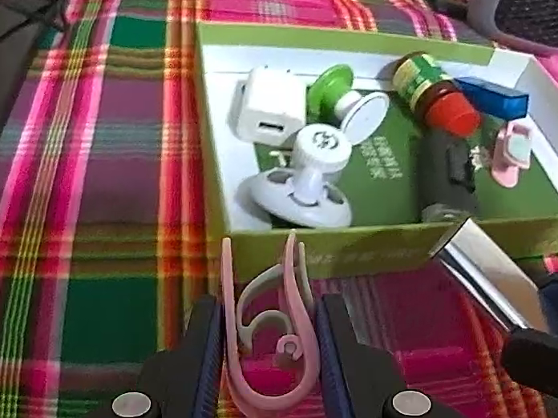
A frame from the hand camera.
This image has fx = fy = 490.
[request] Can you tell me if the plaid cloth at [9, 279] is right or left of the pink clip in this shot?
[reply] left
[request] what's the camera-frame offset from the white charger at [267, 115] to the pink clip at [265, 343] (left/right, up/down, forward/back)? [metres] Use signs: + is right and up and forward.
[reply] -0.001, -0.074, -0.117
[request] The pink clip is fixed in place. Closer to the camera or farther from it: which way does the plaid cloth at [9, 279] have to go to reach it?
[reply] closer
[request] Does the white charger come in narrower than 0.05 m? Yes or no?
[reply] yes
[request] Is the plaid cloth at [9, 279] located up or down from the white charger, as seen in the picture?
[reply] down
